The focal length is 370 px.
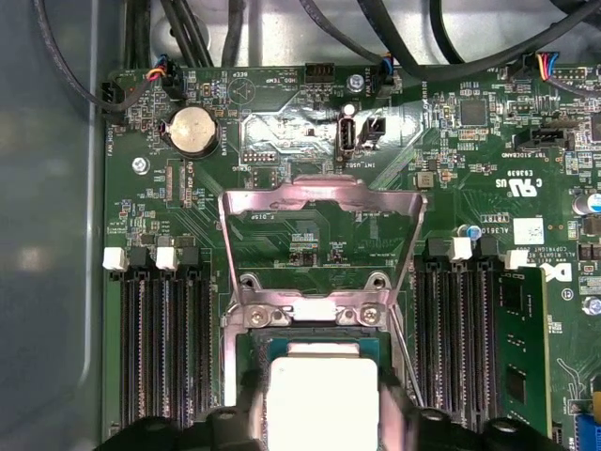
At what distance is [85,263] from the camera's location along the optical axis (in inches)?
5.97

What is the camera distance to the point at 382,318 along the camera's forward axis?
0.155m

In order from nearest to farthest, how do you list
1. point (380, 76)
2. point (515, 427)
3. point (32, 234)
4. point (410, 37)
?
point (515, 427) → point (32, 234) → point (380, 76) → point (410, 37)

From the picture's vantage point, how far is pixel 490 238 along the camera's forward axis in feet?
0.471

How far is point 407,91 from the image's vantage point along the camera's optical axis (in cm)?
16.4

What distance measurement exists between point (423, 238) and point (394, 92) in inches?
2.58

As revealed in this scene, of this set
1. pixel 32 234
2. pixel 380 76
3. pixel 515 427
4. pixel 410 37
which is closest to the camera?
pixel 515 427

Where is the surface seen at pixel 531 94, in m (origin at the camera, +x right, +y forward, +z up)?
(0.104, 0.164, 0.060)

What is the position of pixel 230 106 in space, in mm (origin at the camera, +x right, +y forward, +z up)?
(-30, 164, 54)

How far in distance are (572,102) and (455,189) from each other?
0.217ft

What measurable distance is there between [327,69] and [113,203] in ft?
0.361

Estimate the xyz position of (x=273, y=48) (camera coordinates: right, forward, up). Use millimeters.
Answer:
(-12, 180, 88)

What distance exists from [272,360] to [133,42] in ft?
0.535

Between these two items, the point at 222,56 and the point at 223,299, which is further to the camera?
the point at 222,56

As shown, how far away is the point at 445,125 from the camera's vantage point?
0.537 feet

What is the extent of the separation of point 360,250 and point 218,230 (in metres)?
0.062

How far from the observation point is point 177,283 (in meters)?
0.156

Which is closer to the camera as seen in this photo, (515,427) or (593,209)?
(515,427)

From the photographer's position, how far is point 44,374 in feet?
0.413

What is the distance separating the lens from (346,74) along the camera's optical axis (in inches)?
6.50

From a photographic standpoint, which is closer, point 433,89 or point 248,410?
point 248,410

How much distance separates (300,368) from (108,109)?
12.8 centimetres

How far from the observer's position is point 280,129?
164 millimetres
